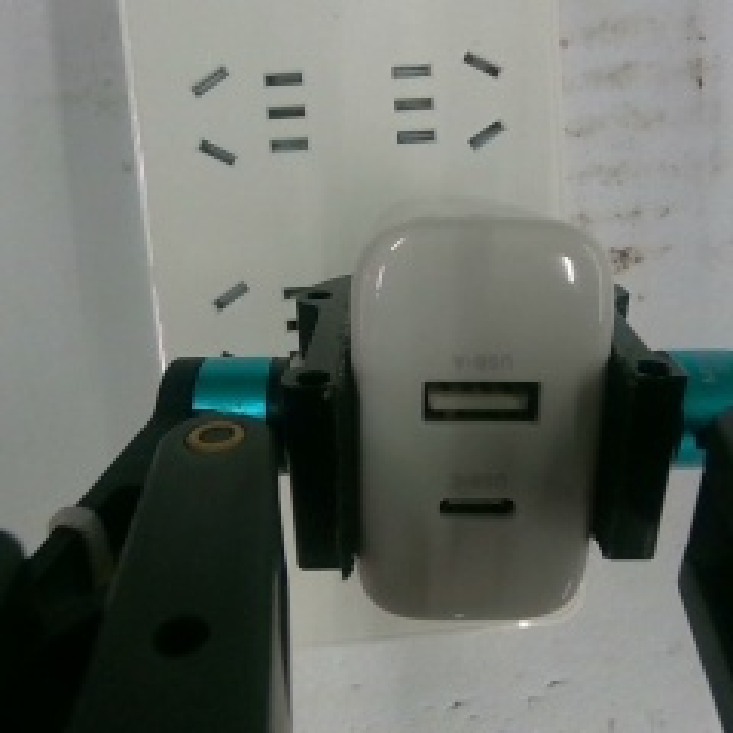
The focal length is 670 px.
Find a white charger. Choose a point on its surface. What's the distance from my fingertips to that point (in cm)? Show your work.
Where the fingertips would meet: pixel (454, 404), depth ≈ 11.2 cm
White charger: pixel (481, 316), depth ≈ 8.8 cm
Ahead = object depth - fingertip depth = 8.8 - 11.2 = -2.4 cm
Right of the fingertips ≈ 0.2 cm
Down from the fingertips ≈ -1.3 cm
Total distance = √(ahead² + right² + down²) = √((-2.4)² + 0.2² + (-1.3)²) = 2.7 cm
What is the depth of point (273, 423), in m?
0.091
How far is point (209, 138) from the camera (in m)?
0.131
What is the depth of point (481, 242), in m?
0.086
